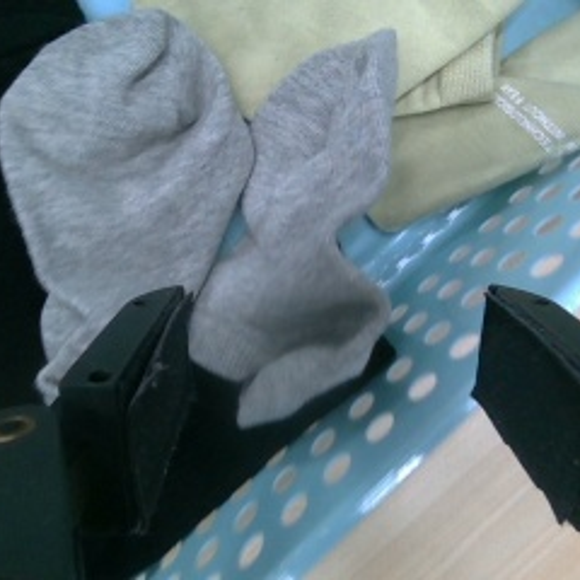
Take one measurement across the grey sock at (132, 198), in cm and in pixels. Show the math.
Actual size ≈ 6.7 cm
Opposite edges: (18, 218), (244, 179)
Size in pixels = √((244 - 18)² + (218 - 179)²) = 229 px
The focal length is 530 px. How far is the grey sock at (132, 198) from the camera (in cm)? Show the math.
Distance = focal length × actual size / size in pixels = 530 × 6.7 / 229 = 15.5 cm
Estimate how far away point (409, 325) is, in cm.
16.5
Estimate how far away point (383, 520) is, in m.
0.212
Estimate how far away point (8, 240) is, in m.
0.167
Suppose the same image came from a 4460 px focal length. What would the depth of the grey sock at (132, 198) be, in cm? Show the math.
Distance = focal length × actual size / size in pixels = 4460 × 6.7 / 229 = 130.5 cm
